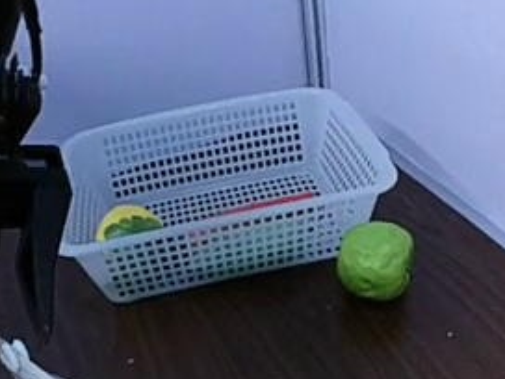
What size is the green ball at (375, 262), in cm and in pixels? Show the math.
True size ≈ 7.2 cm
Opposite edges: (369, 297), (382, 222)
Apparent size = √((382 - 369)² + (297 - 222)²) = 76 px
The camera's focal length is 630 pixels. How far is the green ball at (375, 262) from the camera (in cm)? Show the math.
Distance from the camera = focal length · true size / apparent size = 630 · 7.2 / 76 = 59.7 cm
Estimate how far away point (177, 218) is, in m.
0.767
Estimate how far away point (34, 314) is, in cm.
30.4
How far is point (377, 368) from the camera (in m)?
0.554
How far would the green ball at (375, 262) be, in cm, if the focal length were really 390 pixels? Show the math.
Distance from the camera = focal length · true size / apparent size = 390 · 7.2 / 76 = 36.9 cm
